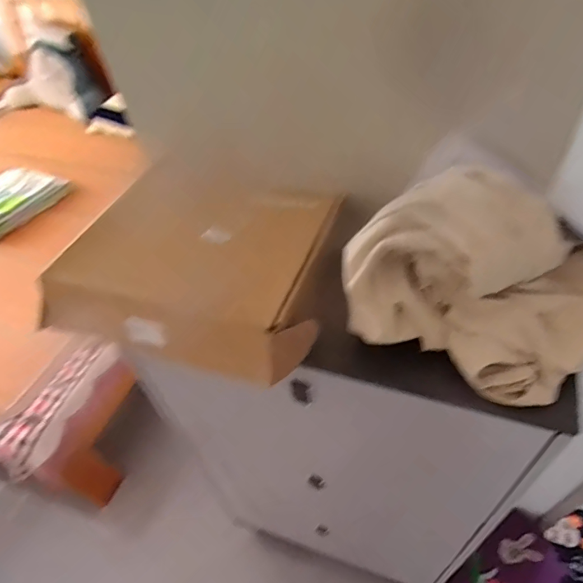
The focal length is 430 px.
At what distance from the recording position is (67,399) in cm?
136.7

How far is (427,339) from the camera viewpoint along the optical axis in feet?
1.570

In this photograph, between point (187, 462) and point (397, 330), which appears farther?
point (187, 462)

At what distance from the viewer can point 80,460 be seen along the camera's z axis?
4.881 feet

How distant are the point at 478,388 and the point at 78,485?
1.531m

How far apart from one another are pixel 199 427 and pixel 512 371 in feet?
4.271

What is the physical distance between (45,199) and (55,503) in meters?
1.276

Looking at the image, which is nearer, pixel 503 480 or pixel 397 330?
pixel 397 330

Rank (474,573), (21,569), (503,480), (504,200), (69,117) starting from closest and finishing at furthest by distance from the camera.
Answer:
(504,200) → (474,573) → (503,480) → (21,569) → (69,117)

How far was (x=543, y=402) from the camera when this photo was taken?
1.426 feet

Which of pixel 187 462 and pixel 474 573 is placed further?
pixel 187 462

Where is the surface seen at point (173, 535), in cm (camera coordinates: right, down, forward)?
(-43.4, 90.8, 156.8)

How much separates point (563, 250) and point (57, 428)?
140.9 centimetres

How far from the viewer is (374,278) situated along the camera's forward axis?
458mm

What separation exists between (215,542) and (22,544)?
2.188 ft

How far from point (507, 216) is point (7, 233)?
2063 millimetres

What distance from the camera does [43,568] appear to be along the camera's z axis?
1.493 meters

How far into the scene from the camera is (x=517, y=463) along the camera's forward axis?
1.193m

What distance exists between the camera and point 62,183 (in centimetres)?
207.3

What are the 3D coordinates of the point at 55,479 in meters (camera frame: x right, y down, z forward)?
(-0.797, 0.641, 1.477)

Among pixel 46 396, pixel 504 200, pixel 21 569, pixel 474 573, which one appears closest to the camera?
pixel 504 200

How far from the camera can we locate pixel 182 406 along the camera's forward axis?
1.519 metres

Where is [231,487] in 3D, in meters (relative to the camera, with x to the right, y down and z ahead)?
(-0.223, 0.737, 1.579)
